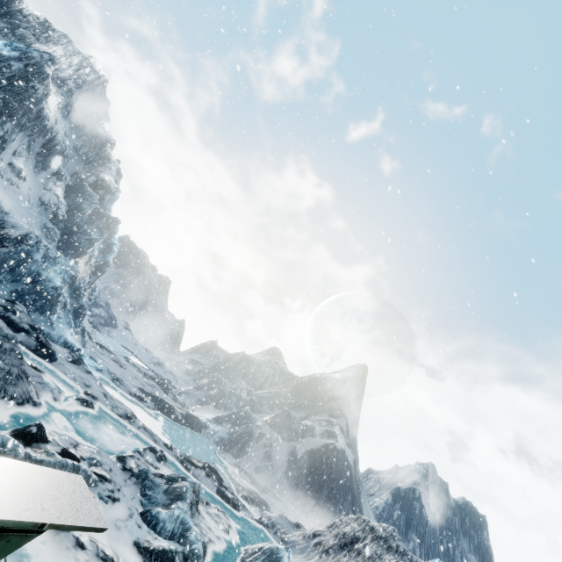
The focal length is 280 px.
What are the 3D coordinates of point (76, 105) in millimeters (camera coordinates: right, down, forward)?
(-29221, -25074, 40219)

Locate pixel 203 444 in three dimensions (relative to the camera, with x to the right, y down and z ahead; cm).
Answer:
(-900, 1896, 3253)

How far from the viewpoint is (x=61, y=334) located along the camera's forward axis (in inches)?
874

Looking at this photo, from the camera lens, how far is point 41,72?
28.8 meters

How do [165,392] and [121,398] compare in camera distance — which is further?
[165,392]

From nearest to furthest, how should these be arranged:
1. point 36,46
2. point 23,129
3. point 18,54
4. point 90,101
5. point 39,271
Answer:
point 39,271 < point 18,54 < point 23,129 < point 36,46 < point 90,101

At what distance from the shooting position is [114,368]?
30.1 meters

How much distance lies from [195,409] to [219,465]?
2113 cm

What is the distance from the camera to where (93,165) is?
43844mm

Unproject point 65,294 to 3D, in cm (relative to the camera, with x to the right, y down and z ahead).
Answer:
(-1910, 121, 2489)

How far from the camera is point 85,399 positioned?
15.2m

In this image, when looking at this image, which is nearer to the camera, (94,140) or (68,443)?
(68,443)

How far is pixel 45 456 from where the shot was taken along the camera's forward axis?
27.0ft

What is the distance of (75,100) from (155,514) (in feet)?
166

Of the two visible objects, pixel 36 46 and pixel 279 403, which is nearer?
pixel 36 46

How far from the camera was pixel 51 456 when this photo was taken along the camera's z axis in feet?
27.4

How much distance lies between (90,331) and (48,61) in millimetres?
31316

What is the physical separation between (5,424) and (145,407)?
17.9 meters

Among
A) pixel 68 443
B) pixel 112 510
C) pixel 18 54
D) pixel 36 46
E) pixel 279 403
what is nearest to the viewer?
pixel 112 510

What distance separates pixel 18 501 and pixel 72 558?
879cm

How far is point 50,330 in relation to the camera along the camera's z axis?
20719 millimetres

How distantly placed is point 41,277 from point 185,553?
23227mm

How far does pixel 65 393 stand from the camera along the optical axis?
606 inches
